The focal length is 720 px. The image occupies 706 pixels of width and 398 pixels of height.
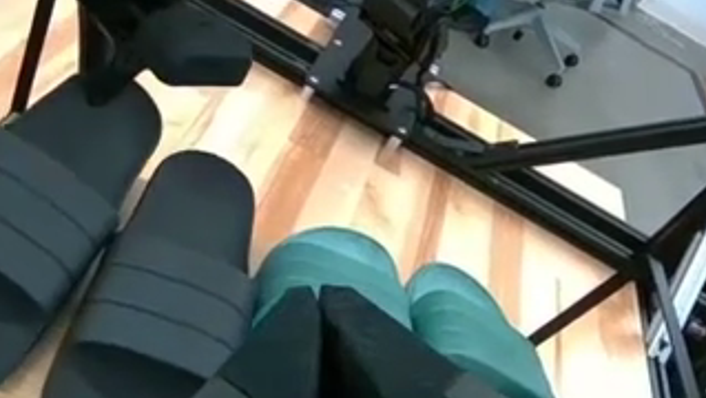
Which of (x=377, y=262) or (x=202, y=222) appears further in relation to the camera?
(x=377, y=262)

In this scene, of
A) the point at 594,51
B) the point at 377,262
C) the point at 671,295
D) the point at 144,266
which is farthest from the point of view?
the point at 594,51

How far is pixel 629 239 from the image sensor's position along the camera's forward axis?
0.883 meters

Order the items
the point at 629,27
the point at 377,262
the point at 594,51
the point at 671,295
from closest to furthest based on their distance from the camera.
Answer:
the point at 377,262, the point at 671,295, the point at 594,51, the point at 629,27

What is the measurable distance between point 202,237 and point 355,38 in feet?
1.682

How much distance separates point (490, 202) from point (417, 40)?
207 millimetres

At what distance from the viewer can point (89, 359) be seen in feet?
1.168

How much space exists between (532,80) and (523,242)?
3.019 m

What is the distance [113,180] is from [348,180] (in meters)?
0.323

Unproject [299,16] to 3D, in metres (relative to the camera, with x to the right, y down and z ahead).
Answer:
(-0.071, -0.237, 0.928)

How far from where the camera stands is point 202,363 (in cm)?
35.8

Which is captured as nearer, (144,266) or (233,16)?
(144,266)

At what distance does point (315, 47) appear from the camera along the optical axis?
33.51 inches

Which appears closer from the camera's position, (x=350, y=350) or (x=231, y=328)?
(x=350, y=350)

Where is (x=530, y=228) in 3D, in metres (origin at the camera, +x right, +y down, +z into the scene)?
(0.193, 0.033, 0.833)

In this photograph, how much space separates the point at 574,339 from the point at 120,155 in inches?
19.02

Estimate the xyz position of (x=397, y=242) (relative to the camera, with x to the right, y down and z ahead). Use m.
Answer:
(0.039, 0.041, 0.692)

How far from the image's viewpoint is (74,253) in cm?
37.3

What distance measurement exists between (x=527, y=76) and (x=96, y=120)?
3.444 m

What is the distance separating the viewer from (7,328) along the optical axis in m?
0.350

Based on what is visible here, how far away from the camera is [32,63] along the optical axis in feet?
1.580

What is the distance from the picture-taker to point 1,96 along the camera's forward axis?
56.4cm

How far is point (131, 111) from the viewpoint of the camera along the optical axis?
0.479 meters
